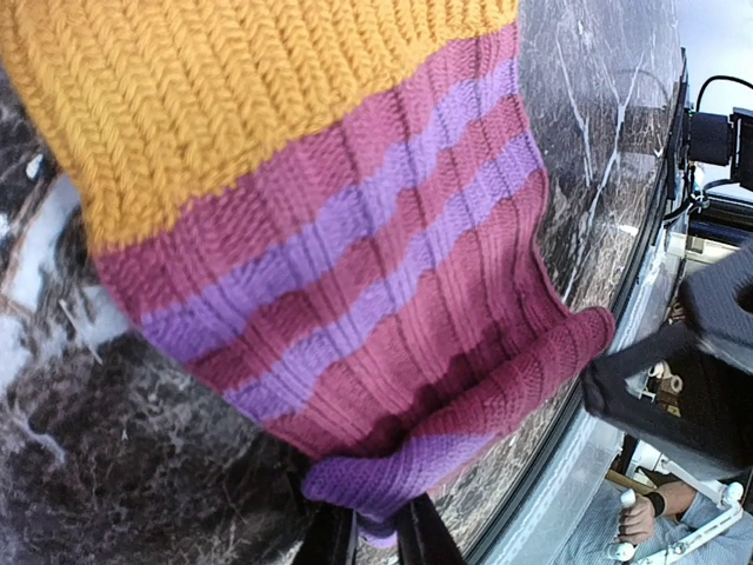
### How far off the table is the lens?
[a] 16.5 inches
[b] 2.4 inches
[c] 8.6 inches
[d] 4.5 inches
[b]

